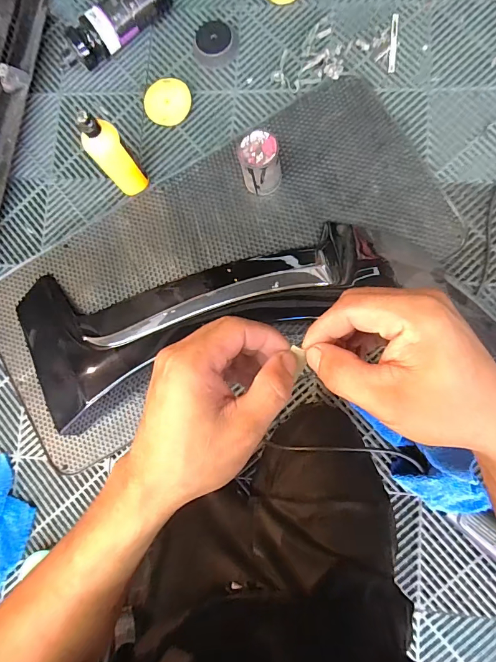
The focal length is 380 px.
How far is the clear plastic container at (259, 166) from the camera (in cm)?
72.5
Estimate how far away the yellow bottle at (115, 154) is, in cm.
71.3
